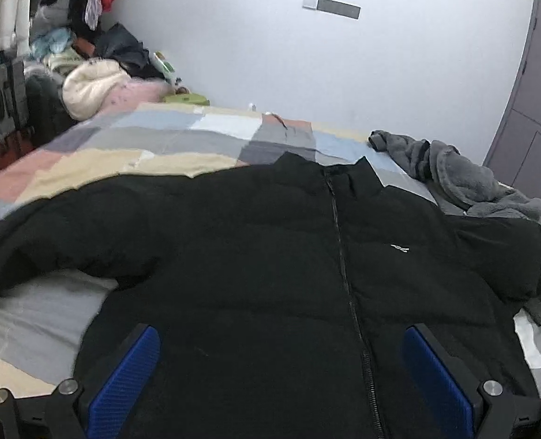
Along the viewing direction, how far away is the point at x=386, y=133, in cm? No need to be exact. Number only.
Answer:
83
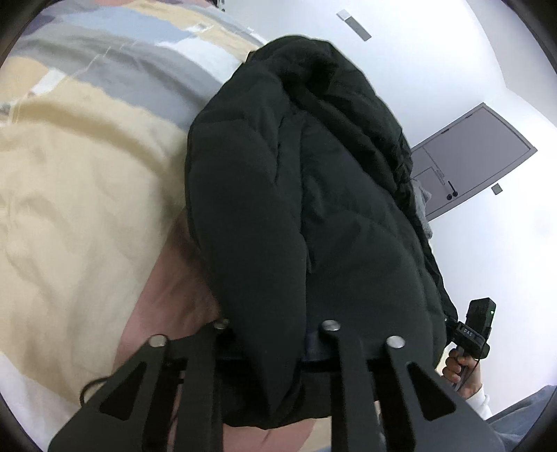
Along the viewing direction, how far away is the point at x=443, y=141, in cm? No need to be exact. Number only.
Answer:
150
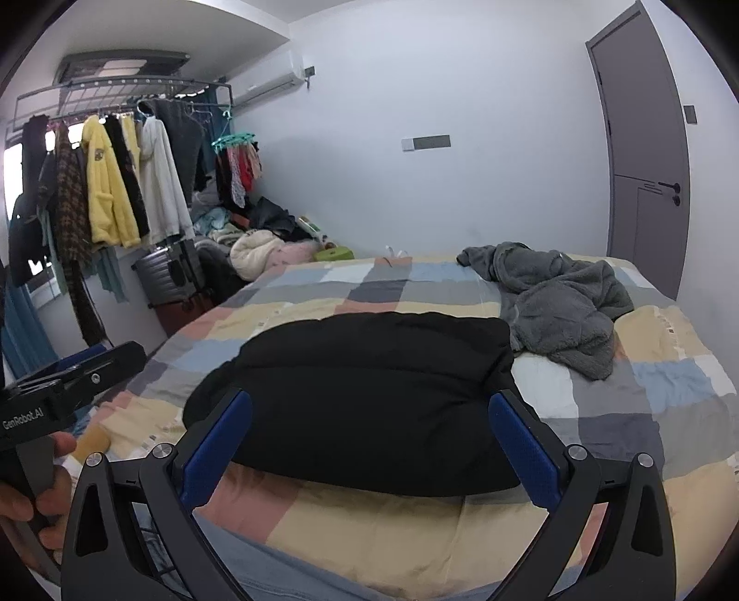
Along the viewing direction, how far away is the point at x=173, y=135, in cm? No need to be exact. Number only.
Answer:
107
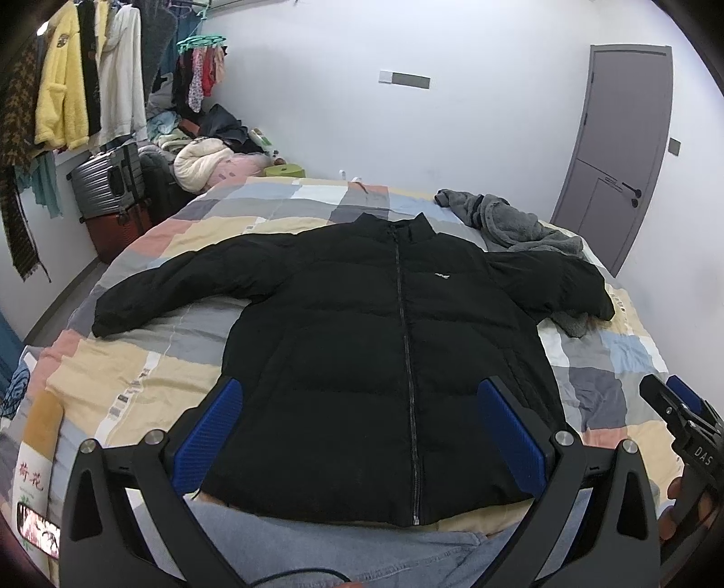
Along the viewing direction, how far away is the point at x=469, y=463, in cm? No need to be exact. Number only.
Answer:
30
